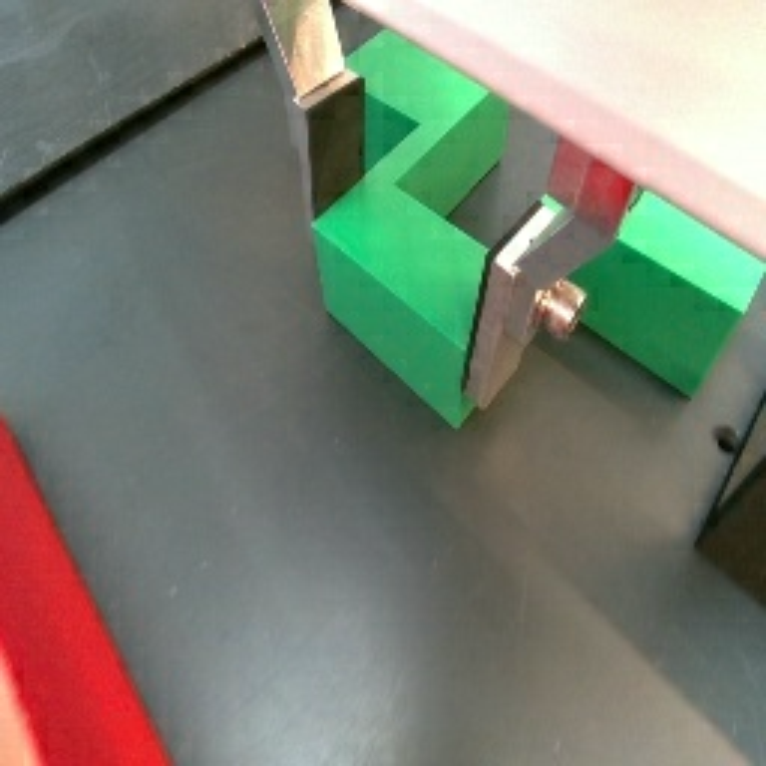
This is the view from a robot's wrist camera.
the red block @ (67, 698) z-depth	8.1cm.
